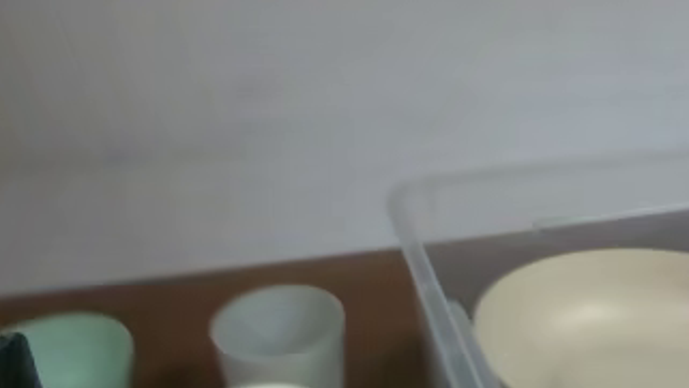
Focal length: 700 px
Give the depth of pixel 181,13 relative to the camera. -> Pixel 181,13 sits about 584 millimetres away.
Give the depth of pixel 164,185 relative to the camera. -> Pixel 164,185 sits about 638 millimetres away.
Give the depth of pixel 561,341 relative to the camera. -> Pixel 561,341 sits about 441 millimetres away.
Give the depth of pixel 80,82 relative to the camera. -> Pixel 80,82 sits about 602 millimetres away.
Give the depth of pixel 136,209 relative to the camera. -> Pixel 136,209 sits about 645 millimetres away.
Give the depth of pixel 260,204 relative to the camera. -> Pixel 260,204 sits about 650 millimetres away.
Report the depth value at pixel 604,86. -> 624 millimetres.
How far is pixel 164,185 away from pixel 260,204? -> 88 millimetres or so.
